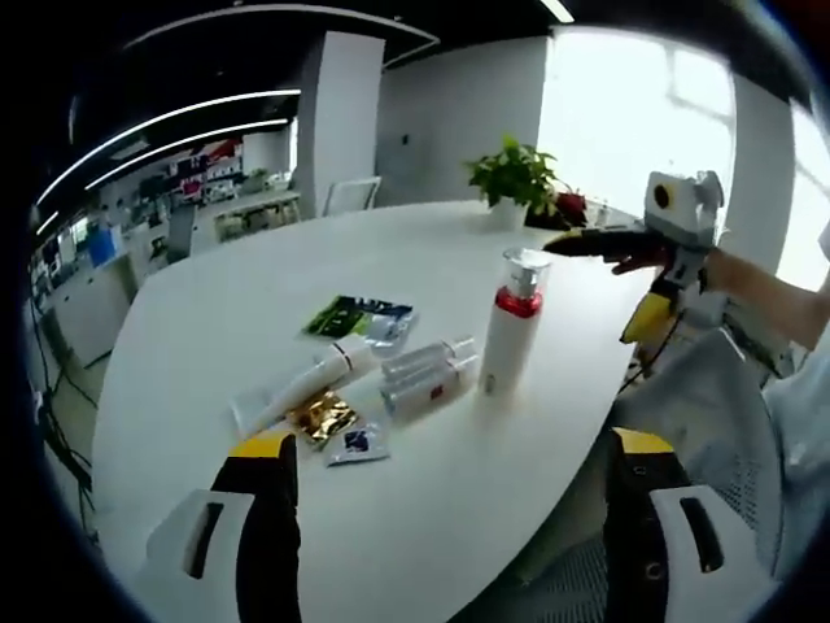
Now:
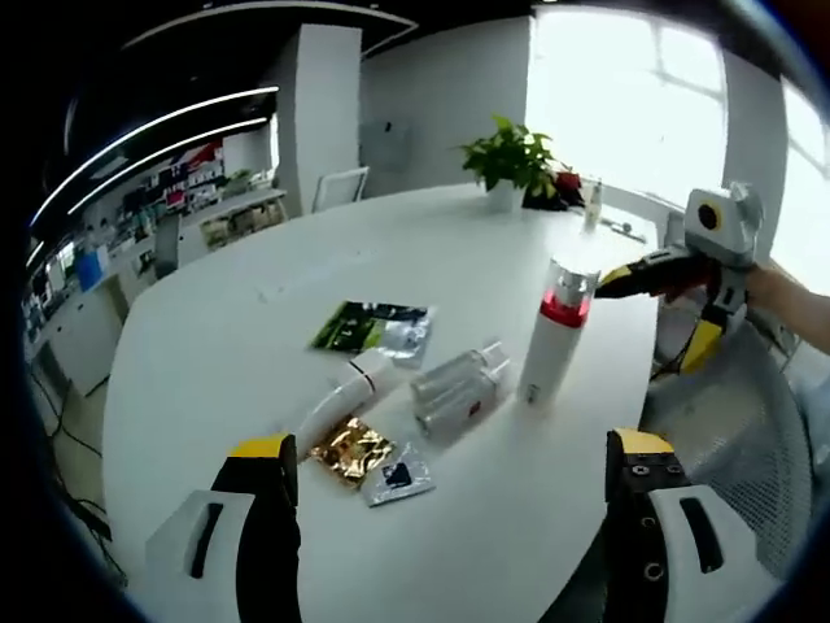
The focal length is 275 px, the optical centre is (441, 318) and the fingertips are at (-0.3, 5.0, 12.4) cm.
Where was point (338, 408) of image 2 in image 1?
[316, 381]
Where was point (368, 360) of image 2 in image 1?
[349, 342]
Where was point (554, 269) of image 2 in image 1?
[507, 264]
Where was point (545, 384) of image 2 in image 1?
[501, 375]
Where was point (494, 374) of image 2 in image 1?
[461, 365]
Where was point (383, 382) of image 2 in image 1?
[359, 362]
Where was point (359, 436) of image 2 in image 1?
[331, 405]
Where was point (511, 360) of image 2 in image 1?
[478, 354]
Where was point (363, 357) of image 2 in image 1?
[346, 340]
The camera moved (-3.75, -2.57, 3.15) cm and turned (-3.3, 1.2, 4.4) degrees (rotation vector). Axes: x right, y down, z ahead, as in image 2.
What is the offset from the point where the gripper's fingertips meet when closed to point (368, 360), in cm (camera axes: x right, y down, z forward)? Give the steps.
In image 1: (349, 342)
Lens distortion: small
With the camera's turn undone = (349, 342) rotated by (3.3, -1.2, -4.4) degrees = (344, 333)
Disparity in y = 333 - 360 = -27 px
Pixels from centre = 333 - 318 = 15 px
Depth = (focal length · move down - pixels from centre · move ahead) / disparity = (275 · (-2.57) - 15 · 3.15) / (-27) = (-706.75 - 47.25) / (-27) = -754 / (-27) = 27.9 cm
Right of the camera ≈ -7.6 cm
Down from the camera ≈ 4.4 cm
Offset = (right, down, depth) - fingertips = (-7.6, 4.4, 27.9) - (-0.3, 5.0, 12.4) = (-7.3, -0.6, 15.5) cm
Between the fingers? no
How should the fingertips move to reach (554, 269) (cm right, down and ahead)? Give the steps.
In image 1: (507, 264)
Lens distortion: too large to triangulate
Depth ≈ 19.0 cm
Right of the camera ≈ 8.3 cm
Down from the camera ≈ -3.6 cm
Offset = (right, down, depth) - fingertips = (8.3, -3.6, 19.0) - (-0.3, 5.0, 12.4) = (8.6, -8.6, 6.6) cm
Between the fingers? no
